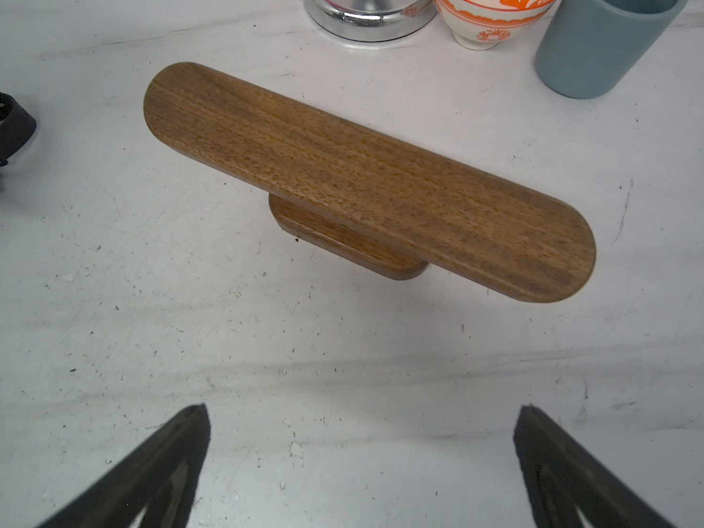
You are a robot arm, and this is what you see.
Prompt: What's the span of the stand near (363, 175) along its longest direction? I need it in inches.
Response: approximately 9.9 inches

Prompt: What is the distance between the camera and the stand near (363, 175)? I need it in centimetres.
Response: approximately 17.0 centimetres

